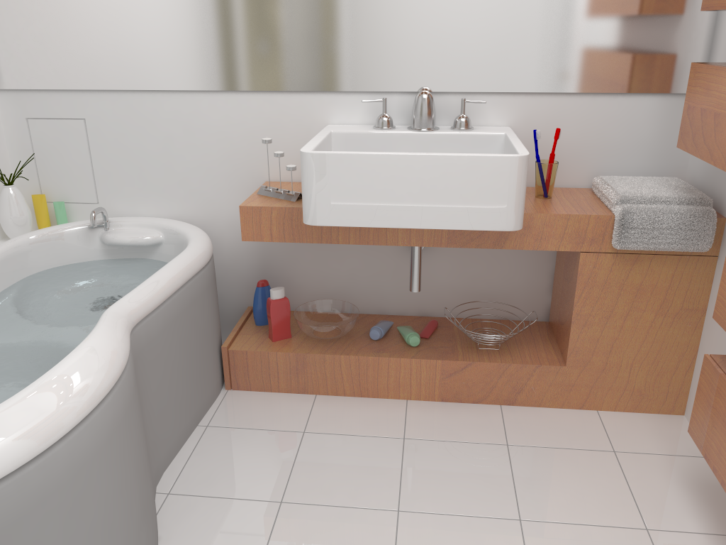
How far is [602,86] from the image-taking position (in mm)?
2147

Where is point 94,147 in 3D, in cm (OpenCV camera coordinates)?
(-104, -48, 243)

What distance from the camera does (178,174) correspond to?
244cm

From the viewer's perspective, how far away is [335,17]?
2159mm

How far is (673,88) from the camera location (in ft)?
6.97

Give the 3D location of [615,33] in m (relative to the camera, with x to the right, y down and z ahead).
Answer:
(0.84, -0.79, 2.08)

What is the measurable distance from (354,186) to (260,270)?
33.9 inches

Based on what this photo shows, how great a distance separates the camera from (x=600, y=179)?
2.18 metres

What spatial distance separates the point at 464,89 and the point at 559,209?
0.55 metres

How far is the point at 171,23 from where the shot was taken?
2225 millimetres

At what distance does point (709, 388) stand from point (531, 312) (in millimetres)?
742

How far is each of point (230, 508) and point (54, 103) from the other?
1.65 meters

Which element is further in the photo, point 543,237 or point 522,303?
point 522,303

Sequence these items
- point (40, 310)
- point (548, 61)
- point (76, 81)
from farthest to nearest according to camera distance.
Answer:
point (76, 81) → point (548, 61) → point (40, 310)

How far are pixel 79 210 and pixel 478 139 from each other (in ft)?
5.24

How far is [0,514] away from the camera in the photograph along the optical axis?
40.2 inches

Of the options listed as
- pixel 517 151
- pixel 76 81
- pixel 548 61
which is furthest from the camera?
pixel 76 81

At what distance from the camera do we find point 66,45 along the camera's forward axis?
229 cm

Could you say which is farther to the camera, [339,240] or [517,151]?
[339,240]

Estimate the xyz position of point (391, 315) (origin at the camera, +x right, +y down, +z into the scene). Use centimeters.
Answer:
(12, 17, 254)

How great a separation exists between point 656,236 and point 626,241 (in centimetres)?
9

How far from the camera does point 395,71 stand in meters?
2.20

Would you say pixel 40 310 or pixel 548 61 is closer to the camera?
pixel 40 310
